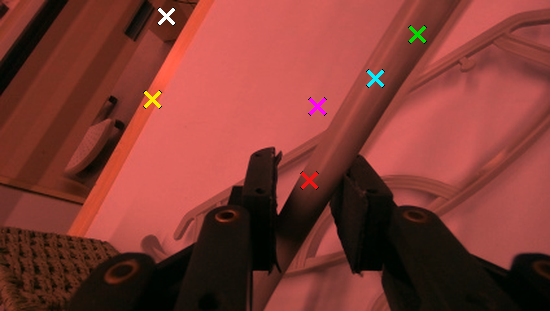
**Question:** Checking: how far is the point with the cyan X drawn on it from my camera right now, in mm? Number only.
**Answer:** 79

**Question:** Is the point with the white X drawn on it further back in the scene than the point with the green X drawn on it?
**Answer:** yes

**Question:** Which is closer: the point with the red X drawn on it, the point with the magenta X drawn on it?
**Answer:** point with the red X drawn on it

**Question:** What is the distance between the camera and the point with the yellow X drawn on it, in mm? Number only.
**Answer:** 490

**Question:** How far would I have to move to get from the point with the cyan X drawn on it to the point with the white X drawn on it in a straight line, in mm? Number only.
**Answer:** 1977

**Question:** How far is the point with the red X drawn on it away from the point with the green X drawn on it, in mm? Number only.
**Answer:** 51

